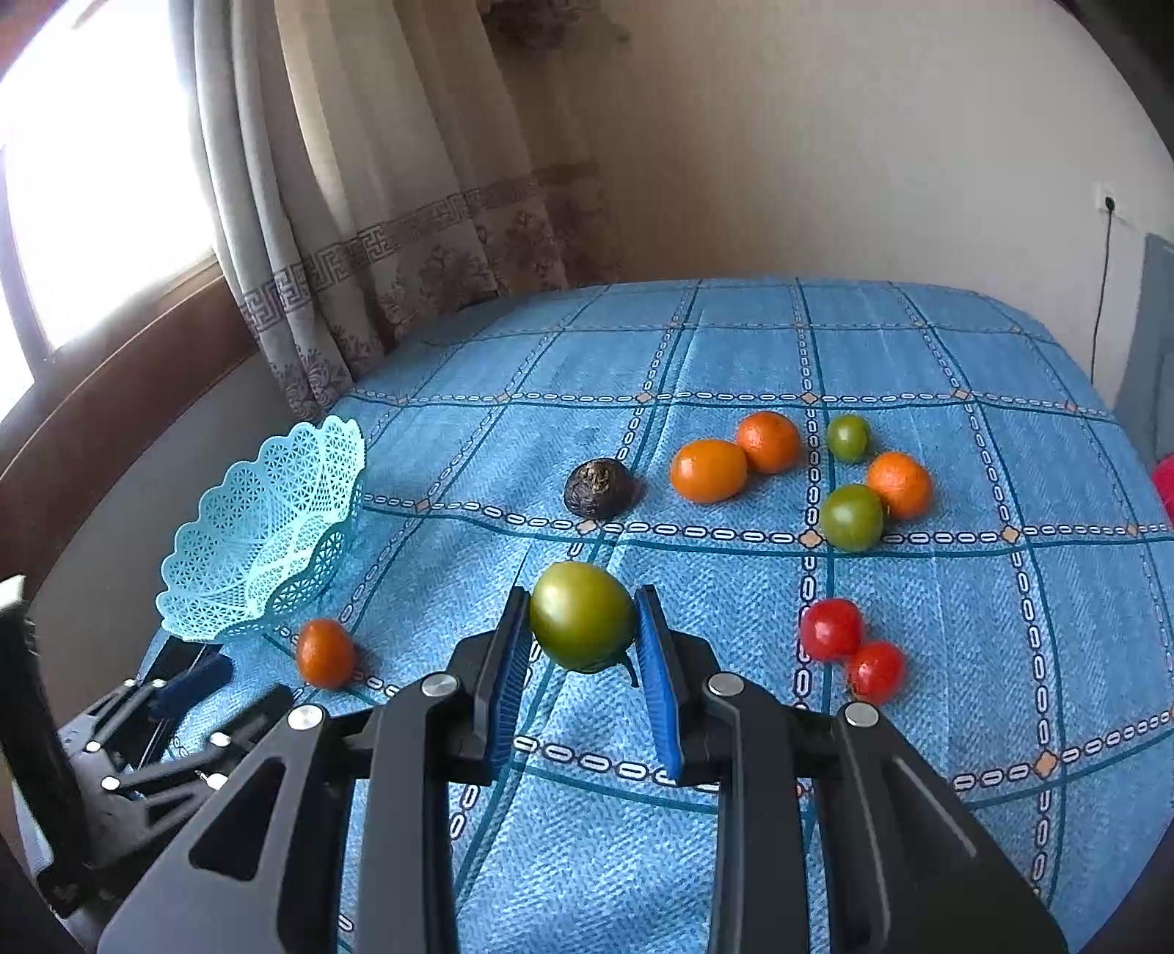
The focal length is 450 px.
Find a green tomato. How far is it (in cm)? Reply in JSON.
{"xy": [582, 615], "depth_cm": 10.7}
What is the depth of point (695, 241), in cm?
102.3
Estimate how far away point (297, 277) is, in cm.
36.6
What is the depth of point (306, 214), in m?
0.37
